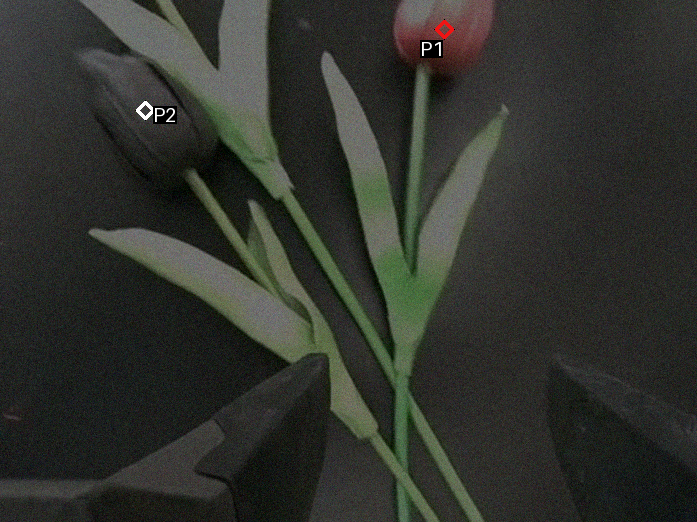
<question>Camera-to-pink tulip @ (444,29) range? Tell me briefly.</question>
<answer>18.9 centimetres, roughly.</answer>
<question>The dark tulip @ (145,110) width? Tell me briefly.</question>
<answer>roughly 2.8 centimetres</answer>
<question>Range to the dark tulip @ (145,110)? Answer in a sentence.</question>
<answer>I'd say 16.4 centimetres.</answer>
